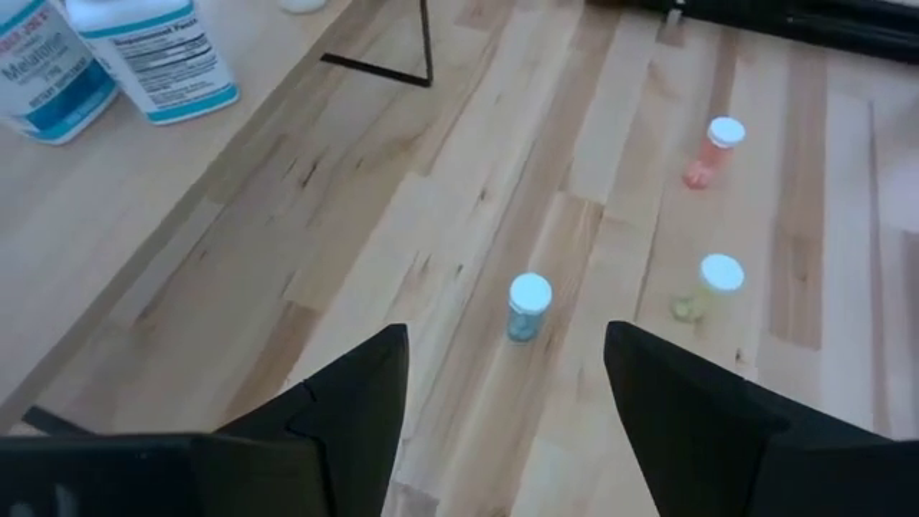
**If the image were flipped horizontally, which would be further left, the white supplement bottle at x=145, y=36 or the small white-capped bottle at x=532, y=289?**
the small white-capped bottle

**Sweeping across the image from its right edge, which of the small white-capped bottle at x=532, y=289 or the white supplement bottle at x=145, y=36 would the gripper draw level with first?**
the small white-capped bottle

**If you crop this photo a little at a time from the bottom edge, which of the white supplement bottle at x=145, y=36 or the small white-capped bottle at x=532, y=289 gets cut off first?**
the small white-capped bottle

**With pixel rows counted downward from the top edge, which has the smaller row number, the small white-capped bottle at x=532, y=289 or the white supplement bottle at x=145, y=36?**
the white supplement bottle

